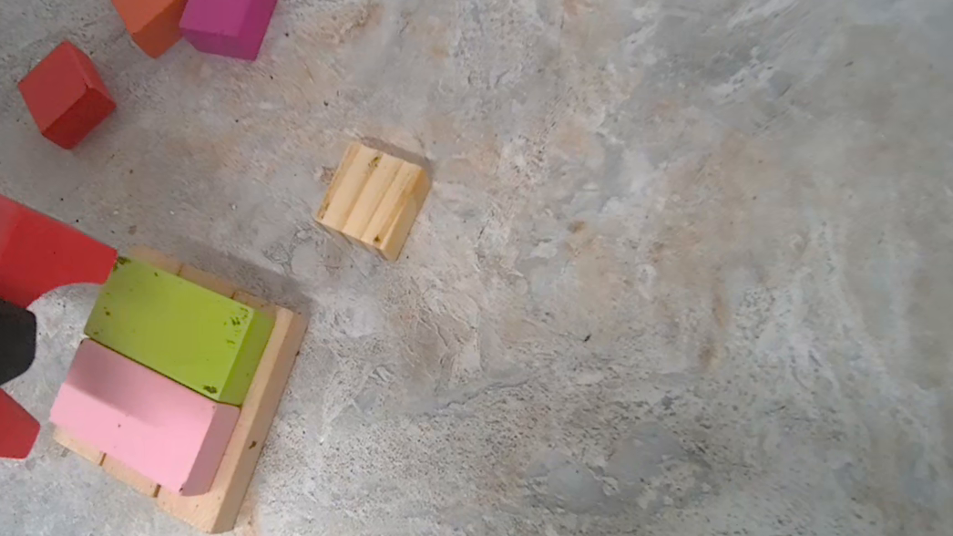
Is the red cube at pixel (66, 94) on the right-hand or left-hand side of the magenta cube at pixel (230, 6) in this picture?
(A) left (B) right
A
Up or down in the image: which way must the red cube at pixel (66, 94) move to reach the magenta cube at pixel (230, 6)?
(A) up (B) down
A
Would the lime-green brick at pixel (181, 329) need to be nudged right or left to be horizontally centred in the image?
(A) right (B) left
A
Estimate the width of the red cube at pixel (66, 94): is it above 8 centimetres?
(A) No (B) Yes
A
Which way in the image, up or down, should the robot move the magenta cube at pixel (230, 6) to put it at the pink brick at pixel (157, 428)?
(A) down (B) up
A
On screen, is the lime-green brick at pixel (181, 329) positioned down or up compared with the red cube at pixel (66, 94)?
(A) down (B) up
A
